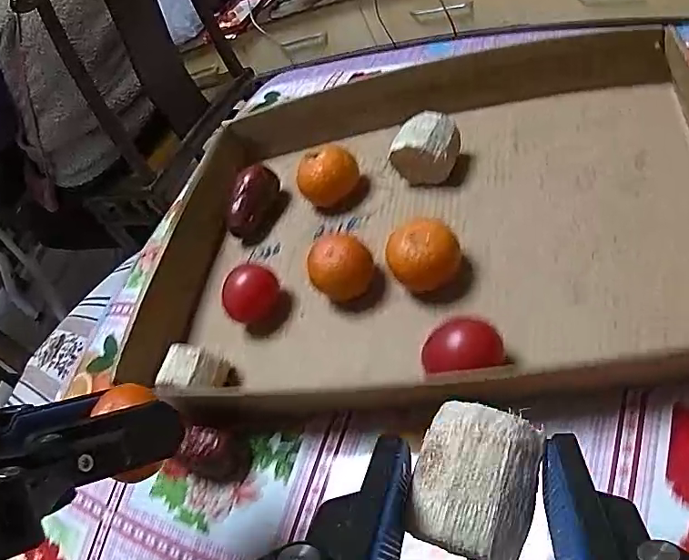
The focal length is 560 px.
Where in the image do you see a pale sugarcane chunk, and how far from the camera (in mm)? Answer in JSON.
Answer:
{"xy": [474, 496], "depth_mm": 101}

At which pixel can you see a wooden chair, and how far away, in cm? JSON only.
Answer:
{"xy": [131, 45], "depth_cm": 102.7}

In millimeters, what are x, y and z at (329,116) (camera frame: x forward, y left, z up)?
(362, 13, 108)

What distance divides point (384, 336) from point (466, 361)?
60mm

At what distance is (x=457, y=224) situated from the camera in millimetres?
275

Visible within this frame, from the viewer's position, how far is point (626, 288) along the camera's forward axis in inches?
8.41

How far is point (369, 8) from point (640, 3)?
92.8 centimetres

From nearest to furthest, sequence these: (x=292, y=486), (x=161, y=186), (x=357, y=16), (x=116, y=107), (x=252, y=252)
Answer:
(x=292, y=486)
(x=252, y=252)
(x=116, y=107)
(x=161, y=186)
(x=357, y=16)

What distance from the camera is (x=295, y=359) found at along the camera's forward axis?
27.1 cm

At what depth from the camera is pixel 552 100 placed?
0.997 ft

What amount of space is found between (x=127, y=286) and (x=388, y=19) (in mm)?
1767

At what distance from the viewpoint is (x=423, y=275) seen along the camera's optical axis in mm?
242

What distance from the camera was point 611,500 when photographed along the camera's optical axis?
0.280 feet

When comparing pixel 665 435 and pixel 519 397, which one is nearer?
pixel 665 435

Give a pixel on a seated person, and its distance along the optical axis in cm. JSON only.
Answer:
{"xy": [31, 64], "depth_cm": 94.5}

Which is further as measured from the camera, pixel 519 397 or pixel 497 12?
pixel 497 12

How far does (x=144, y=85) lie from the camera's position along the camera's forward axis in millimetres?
1094

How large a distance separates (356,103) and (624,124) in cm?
16.8

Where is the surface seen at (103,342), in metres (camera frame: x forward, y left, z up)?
(0.351, 0.164, -0.039)

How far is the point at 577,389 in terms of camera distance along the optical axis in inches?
7.48
